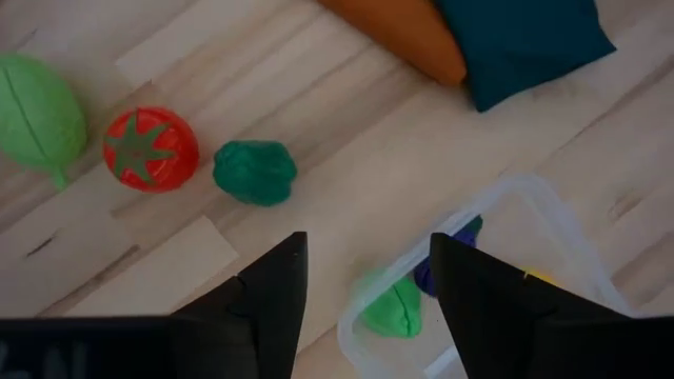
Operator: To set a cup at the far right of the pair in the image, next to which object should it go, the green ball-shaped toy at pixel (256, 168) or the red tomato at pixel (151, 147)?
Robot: the green ball-shaped toy
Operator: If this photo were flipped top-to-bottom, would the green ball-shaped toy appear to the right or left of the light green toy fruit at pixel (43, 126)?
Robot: right
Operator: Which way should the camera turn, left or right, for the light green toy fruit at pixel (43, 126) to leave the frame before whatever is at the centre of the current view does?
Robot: right
